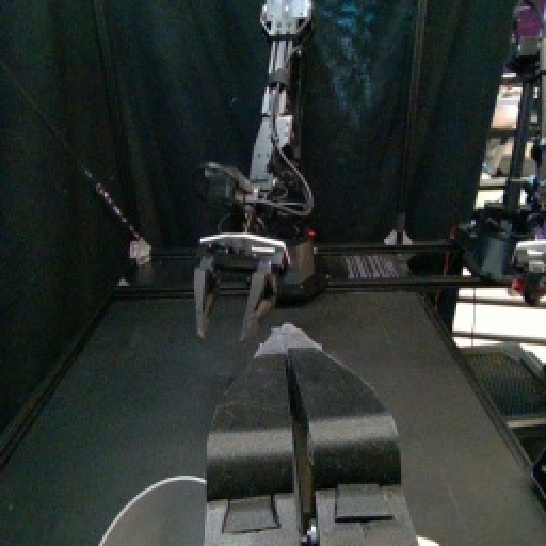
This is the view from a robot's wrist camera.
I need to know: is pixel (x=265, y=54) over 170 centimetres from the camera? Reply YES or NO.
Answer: NO
